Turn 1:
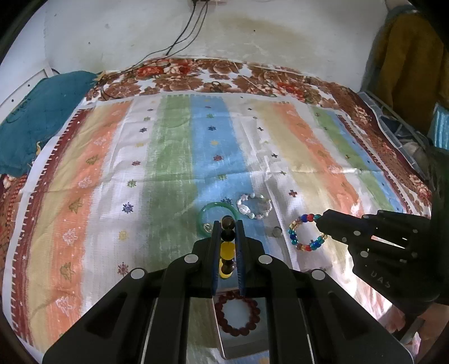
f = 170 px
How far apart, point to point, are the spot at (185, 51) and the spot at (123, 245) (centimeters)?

86.4 cm.

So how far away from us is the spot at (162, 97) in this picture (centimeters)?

53.3 cm.

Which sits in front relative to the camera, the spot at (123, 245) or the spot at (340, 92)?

The spot at (123, 245).

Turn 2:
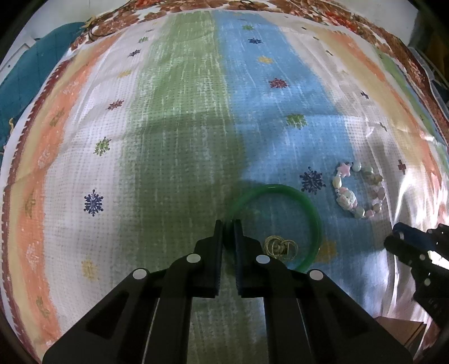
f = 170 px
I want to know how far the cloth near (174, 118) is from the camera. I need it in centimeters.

14.5 cm.

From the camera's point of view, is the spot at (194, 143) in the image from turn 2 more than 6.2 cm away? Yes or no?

Yes.

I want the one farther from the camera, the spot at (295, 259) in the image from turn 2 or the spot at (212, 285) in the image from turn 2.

The spot at (295, 259) in the image from turn 2.

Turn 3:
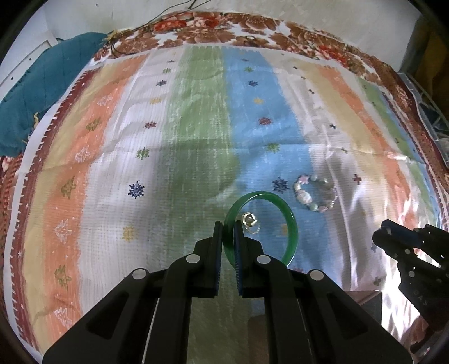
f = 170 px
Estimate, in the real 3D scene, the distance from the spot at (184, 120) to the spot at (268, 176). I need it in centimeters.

15.5 cm.

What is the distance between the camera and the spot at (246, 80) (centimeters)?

31.3 cm.

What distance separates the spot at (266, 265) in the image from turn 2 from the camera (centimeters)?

7.1 cm.

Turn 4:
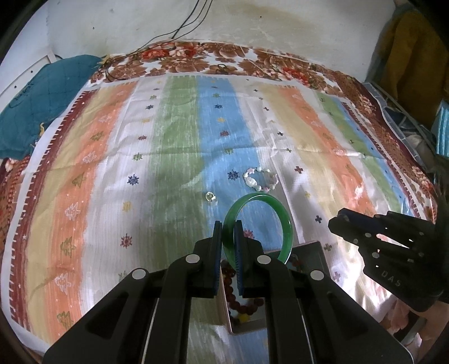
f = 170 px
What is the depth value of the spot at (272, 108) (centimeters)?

47.4 cm.

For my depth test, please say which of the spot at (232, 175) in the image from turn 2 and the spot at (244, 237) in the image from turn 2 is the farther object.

The spot at (232, 175) in the image from turn 2.

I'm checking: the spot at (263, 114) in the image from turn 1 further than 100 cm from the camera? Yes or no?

No.

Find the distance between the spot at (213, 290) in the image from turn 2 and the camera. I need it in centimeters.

6.2 cm.

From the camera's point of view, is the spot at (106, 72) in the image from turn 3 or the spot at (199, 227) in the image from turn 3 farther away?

The spot at (106, 72) in the image from turn 3.

